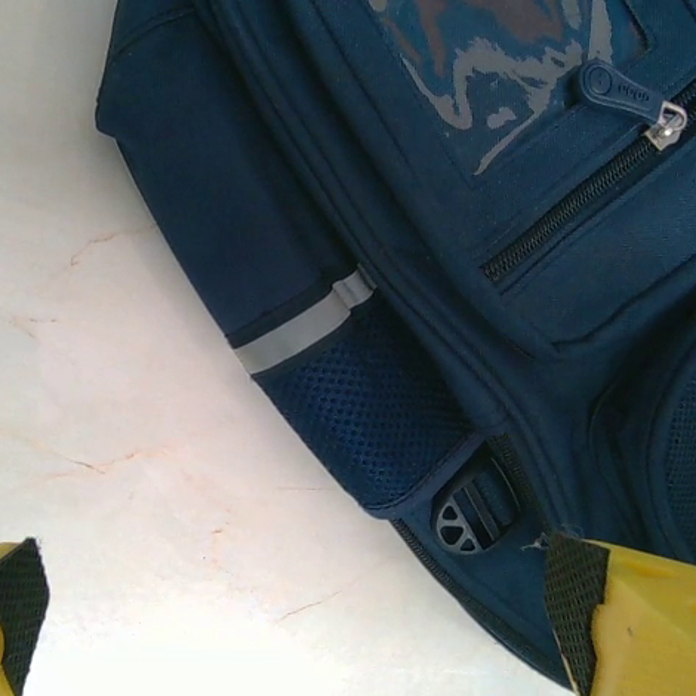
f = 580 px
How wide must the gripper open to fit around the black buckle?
33 mm.
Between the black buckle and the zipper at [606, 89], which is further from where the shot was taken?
The black buckle.
